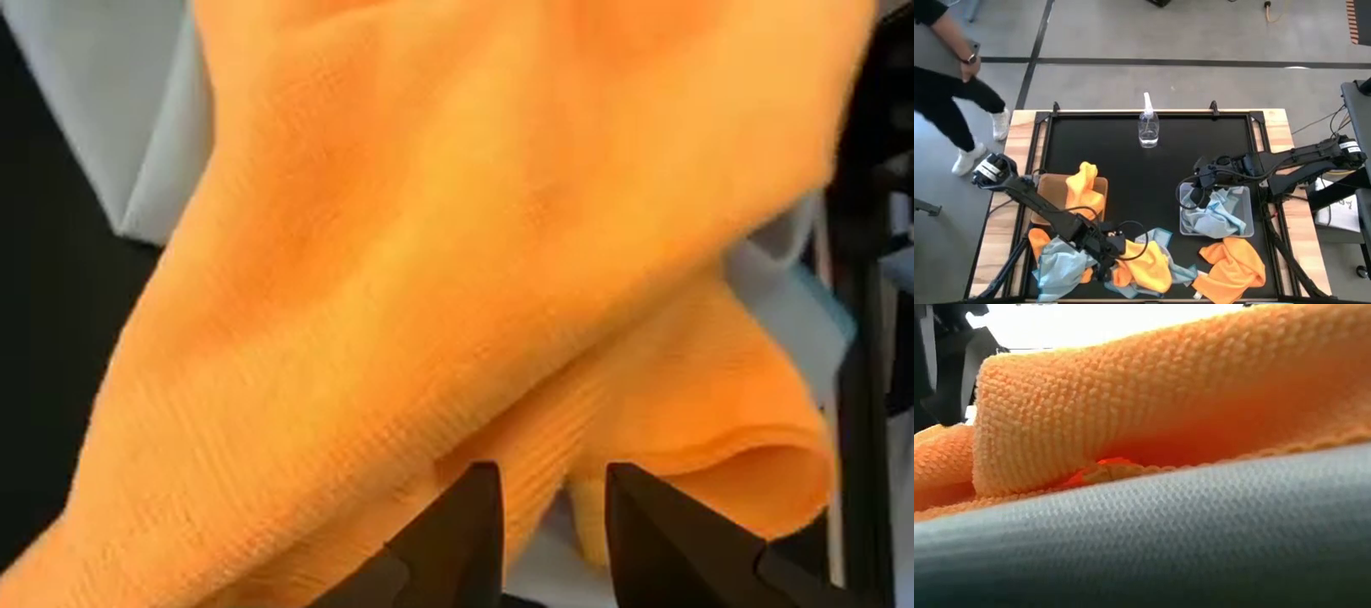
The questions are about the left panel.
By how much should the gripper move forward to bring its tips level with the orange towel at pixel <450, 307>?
12 millimeters
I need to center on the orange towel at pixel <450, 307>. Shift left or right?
left
